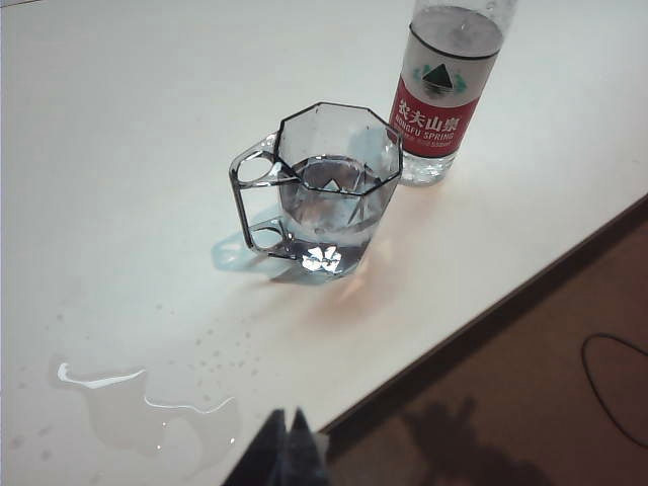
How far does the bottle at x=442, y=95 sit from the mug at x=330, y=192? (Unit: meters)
0.13 m
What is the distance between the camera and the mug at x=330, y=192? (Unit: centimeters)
27 cm
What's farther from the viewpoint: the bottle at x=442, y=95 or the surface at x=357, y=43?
the surface at x=357, y=43
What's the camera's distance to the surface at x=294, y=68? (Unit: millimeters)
492 mm
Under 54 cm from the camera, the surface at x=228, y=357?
yes
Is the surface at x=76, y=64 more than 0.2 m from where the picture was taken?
yes
